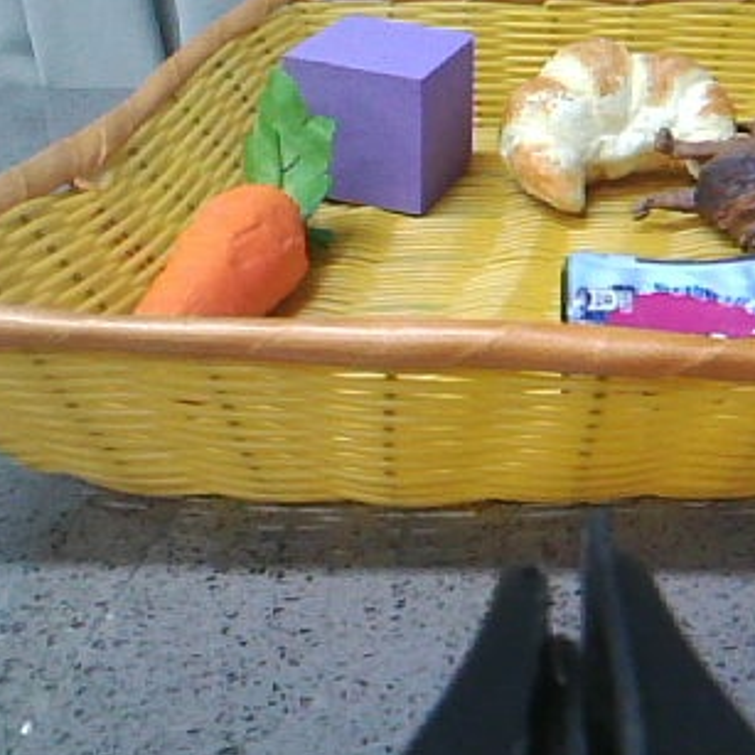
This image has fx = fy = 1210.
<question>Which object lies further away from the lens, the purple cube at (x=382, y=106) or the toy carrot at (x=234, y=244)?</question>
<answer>Probably the purple cube.</answer>
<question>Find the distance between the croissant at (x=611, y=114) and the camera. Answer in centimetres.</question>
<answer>Estimated at 49.7 centimetres.</answer>
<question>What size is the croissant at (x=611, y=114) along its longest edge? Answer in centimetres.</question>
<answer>9.3 centimetres, roughly.</answer>
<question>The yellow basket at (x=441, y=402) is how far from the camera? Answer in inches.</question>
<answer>10.3 inches.</answer>
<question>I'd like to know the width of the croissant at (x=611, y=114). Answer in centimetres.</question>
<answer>It's about 6.2 centimetres across.</answer>
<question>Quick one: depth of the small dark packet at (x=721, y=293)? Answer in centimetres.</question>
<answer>Close to 30.7 centimetres.</answer>
